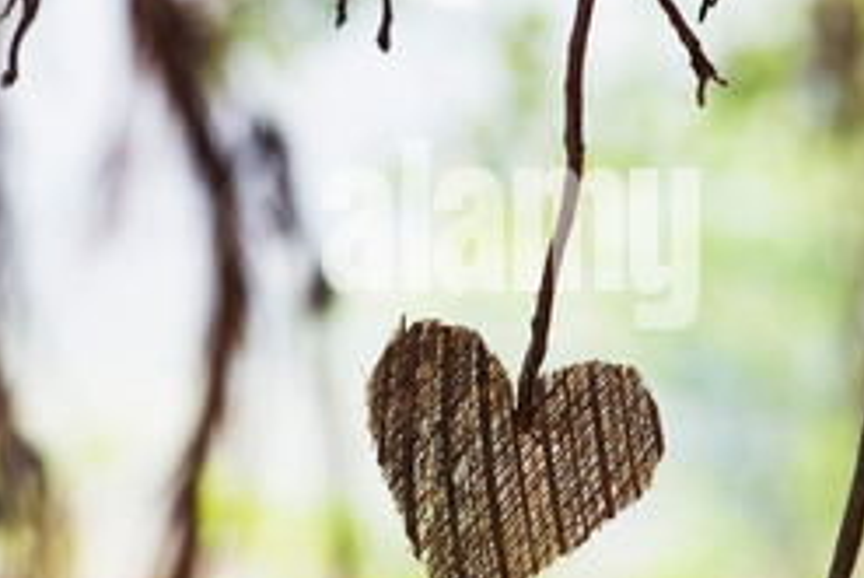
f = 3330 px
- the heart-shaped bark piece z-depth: 81.1 cm
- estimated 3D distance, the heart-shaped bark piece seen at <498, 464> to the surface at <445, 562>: 2.7 cm
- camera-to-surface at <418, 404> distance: 80.7 cm
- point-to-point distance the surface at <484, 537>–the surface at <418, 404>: 3.6 cm
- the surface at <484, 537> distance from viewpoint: 80.9 cm
